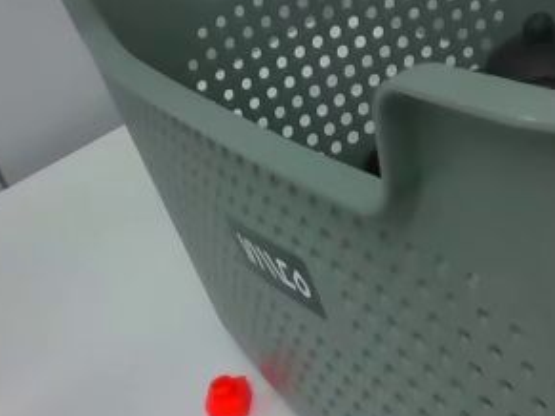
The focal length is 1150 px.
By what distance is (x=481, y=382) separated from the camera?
0.843 feet

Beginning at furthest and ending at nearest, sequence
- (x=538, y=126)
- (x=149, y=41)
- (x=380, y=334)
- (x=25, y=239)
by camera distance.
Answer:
(x=25, y=239), (x=149, y=41), (x=380, y=334), (x=538, y=126)

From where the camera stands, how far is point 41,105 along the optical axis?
0.73m

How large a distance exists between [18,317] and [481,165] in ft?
1.35

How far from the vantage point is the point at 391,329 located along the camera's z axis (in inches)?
11.16

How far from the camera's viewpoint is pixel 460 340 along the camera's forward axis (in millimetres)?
253

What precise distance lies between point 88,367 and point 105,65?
0.621 feet

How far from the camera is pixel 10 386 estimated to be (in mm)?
524

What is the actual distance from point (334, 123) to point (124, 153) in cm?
20.5

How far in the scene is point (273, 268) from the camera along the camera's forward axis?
33.6 centimetres

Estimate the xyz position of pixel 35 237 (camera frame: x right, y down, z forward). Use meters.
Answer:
(-0.134, 0.016, 0.643)

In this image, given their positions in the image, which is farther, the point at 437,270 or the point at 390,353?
the point at 390,353

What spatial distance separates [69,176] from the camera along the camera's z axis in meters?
0.70

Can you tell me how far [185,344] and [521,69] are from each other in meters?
0.19

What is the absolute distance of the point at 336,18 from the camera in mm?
517

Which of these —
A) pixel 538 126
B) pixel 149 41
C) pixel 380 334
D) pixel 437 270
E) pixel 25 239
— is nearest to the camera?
pixel 538 126

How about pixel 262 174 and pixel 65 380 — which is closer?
pixel 262 174

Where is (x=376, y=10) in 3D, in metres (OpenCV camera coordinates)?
(0.045, -0.090, 0.526)

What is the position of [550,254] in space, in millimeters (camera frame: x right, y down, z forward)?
(48, 8, 204)

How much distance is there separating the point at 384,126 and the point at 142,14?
274mm

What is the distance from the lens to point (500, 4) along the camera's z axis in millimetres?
548

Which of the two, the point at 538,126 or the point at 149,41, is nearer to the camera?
the point at 538,126
